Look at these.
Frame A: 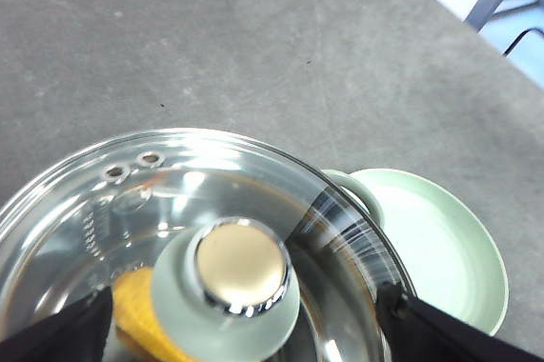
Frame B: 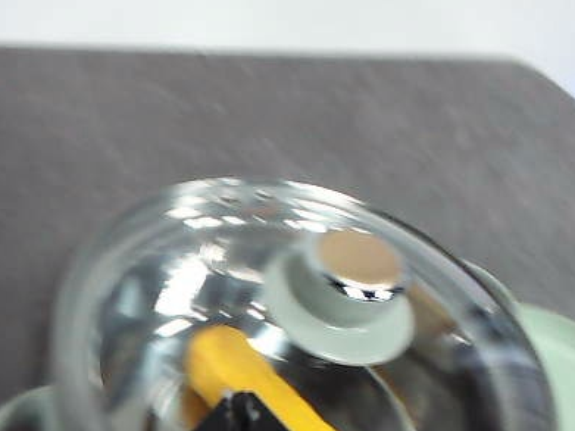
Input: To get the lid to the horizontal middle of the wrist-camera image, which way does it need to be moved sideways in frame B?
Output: left
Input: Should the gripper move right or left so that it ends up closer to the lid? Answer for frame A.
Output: left
